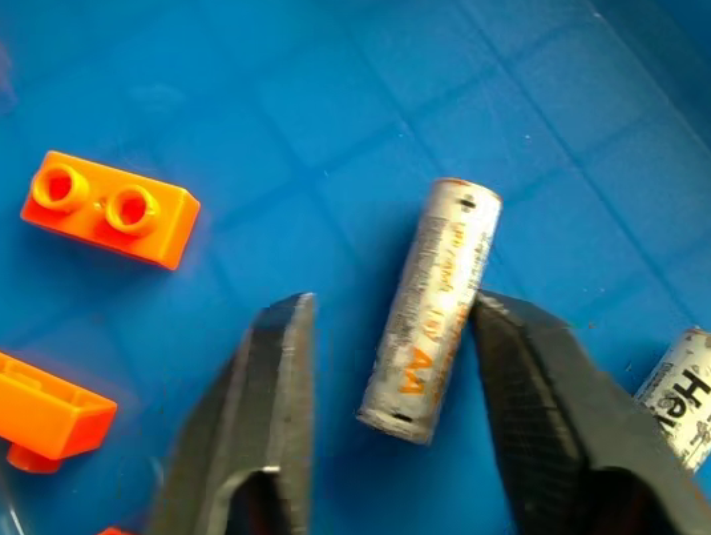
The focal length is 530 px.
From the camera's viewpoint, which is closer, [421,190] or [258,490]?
[258,490]

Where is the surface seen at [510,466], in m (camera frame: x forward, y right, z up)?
(0.079, 0.023, -0.030)

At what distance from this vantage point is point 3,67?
128 mm

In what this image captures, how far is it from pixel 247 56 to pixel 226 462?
0.101 metres

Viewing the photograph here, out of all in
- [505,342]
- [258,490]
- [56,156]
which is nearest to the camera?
[258,490]

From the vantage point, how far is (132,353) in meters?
0.113

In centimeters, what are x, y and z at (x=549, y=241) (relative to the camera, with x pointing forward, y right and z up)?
(11.6, 4.2, 0.6)

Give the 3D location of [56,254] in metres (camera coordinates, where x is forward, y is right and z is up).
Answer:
(0.117, -0.069, 0.003)

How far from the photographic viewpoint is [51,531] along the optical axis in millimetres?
106

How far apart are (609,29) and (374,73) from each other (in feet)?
0.186

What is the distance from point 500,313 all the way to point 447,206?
0.027 metres

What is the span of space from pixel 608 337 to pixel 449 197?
46mm

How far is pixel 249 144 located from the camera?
0.122 m

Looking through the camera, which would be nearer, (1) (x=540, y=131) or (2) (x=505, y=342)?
(2) (x=505, y=342)

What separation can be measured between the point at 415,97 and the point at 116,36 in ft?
0.253

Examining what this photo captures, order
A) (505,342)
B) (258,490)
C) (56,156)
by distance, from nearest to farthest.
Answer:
(258,490), (505,342), (56,156)

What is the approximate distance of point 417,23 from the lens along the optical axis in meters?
0.127

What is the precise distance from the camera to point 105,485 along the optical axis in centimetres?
10.8

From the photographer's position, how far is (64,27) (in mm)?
129

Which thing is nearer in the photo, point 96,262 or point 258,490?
point 258,490

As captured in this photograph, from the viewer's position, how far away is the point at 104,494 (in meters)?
0.107

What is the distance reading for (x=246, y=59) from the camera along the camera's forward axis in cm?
12.7

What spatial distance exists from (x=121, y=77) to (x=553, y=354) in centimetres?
11.7
